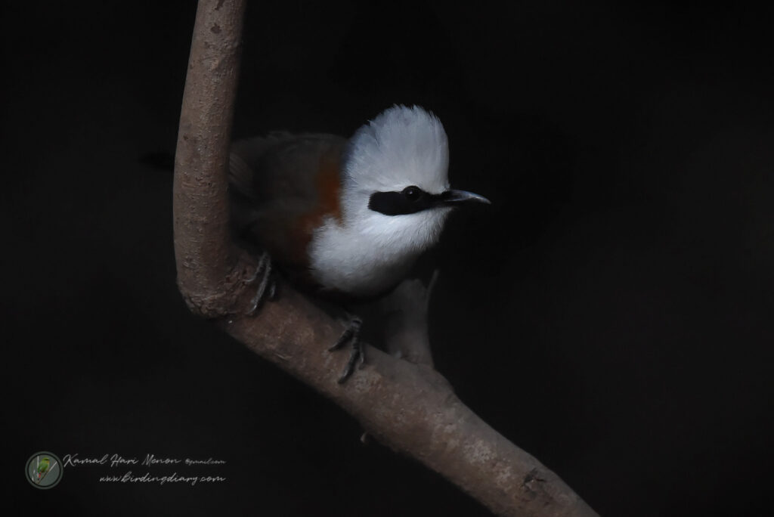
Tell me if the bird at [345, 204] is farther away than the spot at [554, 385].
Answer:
No
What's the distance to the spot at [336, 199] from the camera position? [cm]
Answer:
65 centimetres
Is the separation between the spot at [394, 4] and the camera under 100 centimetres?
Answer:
Yes
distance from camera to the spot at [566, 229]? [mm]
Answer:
732 millimetres
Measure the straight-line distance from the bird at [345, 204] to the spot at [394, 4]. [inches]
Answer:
4 inches
